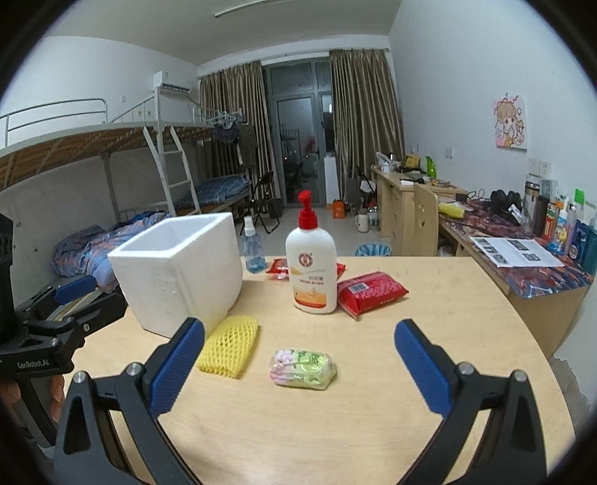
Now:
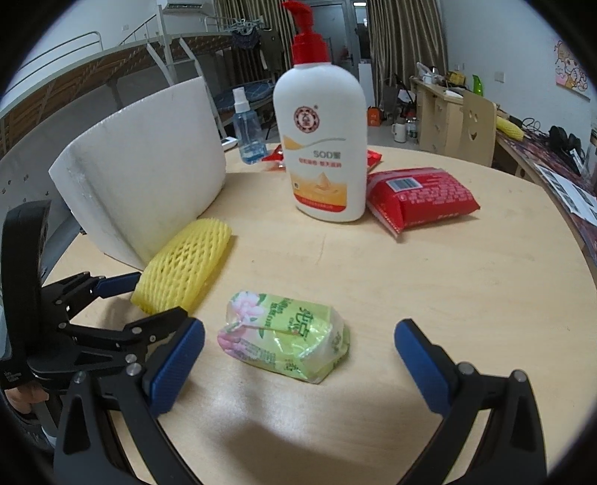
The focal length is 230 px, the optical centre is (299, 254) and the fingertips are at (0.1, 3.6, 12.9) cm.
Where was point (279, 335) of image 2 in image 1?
[304, 365]
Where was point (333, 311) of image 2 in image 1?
[327, 355]
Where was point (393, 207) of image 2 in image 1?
[352, 302]
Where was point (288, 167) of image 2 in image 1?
[292, 283]
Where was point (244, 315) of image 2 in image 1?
[284, 359]
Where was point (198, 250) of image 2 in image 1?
[243, 332]
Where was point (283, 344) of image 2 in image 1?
[307, 369]
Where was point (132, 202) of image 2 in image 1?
[198, 299]
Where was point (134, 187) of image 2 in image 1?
[200, 289]
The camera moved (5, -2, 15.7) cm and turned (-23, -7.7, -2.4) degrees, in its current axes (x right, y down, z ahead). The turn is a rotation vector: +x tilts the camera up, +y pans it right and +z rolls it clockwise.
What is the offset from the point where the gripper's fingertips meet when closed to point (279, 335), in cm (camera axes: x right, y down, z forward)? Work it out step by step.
Same point in image 1: (304, 365)
Lens distortion: too large to triangulate
Depth by eye ≈ 11.9 cm
Right of the camera ≈ -1.1 cm
Down from the camera ≈ 4.4 cm
From the fingertips = (right, down, depth) − fingertips = (-1.1, 4.4, 11.9) − (0.1, 3.6, 12.9) = (-1.2, 0.8, -1.0) cm
Would closing now pinch that exact spot? yes
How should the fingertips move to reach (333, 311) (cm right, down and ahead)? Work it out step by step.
Same point in image 1: (327, 355)
Lens distortion: too large to triangulate
Depth by eye ≈ 13.3 cm
Right of the camera ≈ 2.1 cm
Down from the camera ≈ 3.4 cm
From the fingertips = (right, down, depth) − fingertips = (2.1, 3.4, 13.3) − (0.1, 3.6, 12.9) = (2.0, -0.2, 0.4) cm
Would closing now pinch that exact spot? yes
